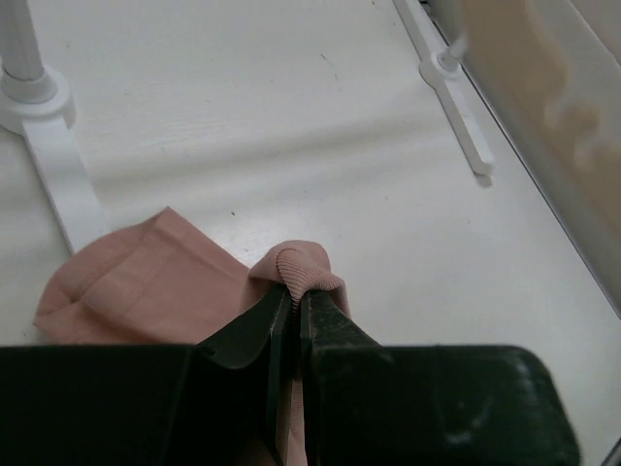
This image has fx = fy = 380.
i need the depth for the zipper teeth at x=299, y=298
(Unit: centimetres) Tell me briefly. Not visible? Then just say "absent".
absent
Point to any rail stand, then give the depth in centimetres. Not visible? Then just say "absent".
x=53, y=160, 28.9 cm
quick check: the point at x=479, y=422 or the point at x=284, y=209 closer to cam? Answer in a sentence.
Depth-wise, of the point at x=479, y=422 and the point at x=284, y=209, the nearer is the point at x=479, y=422.
